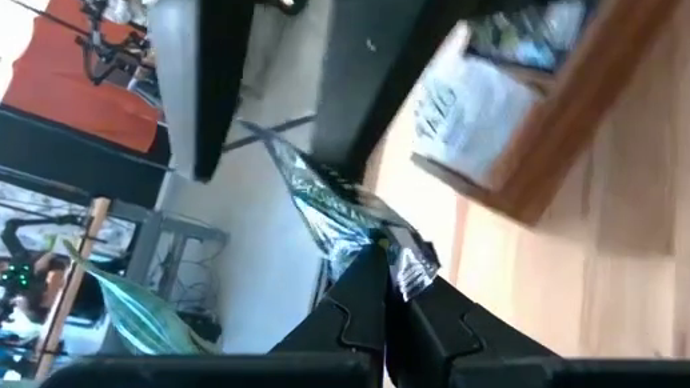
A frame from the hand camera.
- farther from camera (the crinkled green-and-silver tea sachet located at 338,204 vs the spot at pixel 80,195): The spot at pixel 80,195.
